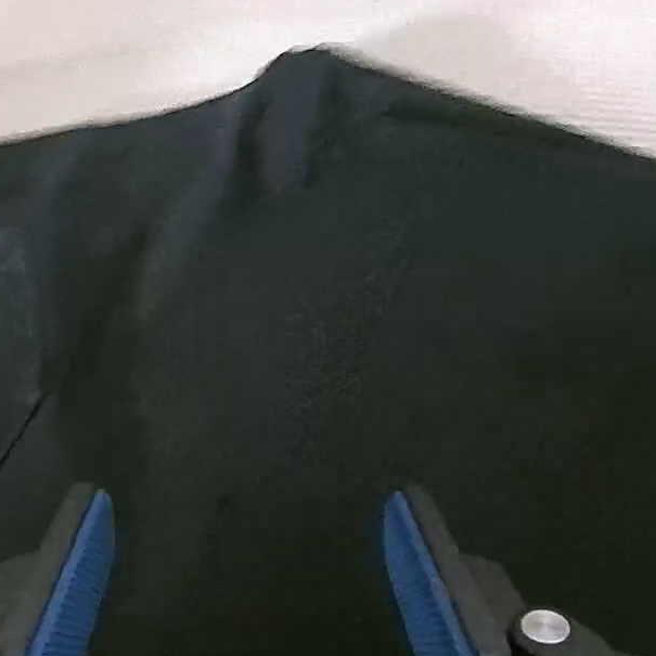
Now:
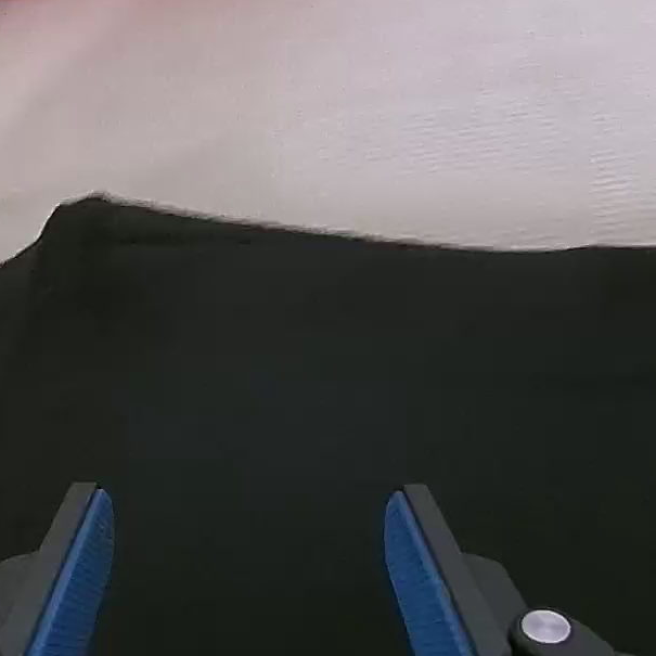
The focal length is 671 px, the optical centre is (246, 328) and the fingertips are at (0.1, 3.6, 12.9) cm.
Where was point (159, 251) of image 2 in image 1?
[435, 132]
